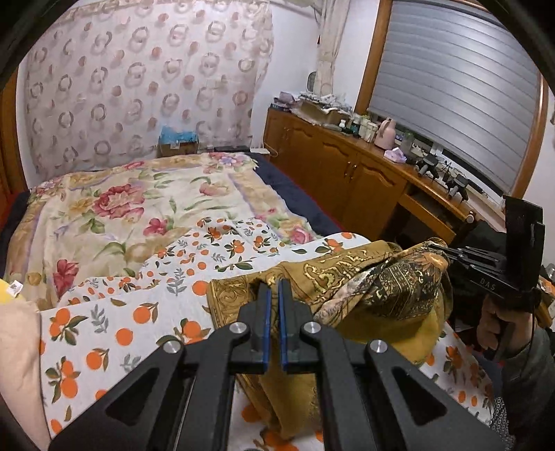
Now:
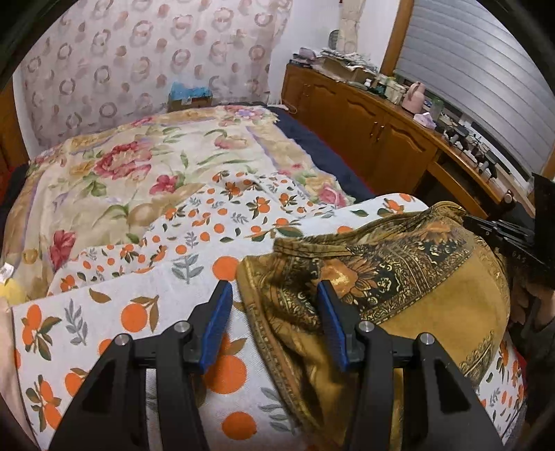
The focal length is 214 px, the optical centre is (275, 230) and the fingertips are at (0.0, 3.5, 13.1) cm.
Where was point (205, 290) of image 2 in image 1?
[187, 300]
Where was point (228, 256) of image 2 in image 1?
[202, 280]
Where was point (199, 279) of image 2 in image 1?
[183, 294]
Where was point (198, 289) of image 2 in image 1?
[182, 299]
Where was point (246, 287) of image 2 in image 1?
[211, 298]
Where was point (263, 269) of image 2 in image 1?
[221, 287]
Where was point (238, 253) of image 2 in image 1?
[208, 278]
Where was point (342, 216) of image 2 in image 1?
[285, 254]
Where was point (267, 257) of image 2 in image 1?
[224, 280]
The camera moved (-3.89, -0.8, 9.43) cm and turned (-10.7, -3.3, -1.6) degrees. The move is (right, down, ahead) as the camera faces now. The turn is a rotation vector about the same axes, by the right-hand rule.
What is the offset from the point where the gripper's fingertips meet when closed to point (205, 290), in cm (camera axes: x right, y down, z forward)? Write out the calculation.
Match in image 1: (187, 300)
Lens distortion: too large to triangulate
Estimated depth ≈ 14.0 cm
Right of the camera ≈ -4.8 cm
Down from the camera ≈ 4.2 cm
From the fingertips = (right, down, depth) - fingertips = (-4.8, 4.2, 14.0) - (0.0, 3.5, 13.1) = (-4.8, 0.7, 0.9) cm
Between the fingers? maybe
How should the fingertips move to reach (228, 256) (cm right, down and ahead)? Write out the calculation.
Match in image 1: (202, 280)
Lens distortion: too large to triangulate
Estimated depth ≈ 16.1 cm
Right of the camera = (x - centre x) × depth / focal length = (228 - 275) × 16.1 / 214 = -3.5 cm
Down from the camera = (y - centre y) × depth / focal length = (256 - 230) × 16.1 / 214 = 2.0 cm
From the fingertips = (right, down, depth) - fingertips = (-3.5, 2.0, 16.1) - (0.0, 3.5, 13.1) = (-3.5, -1.5, 3.0) cm
Between the fingers? no
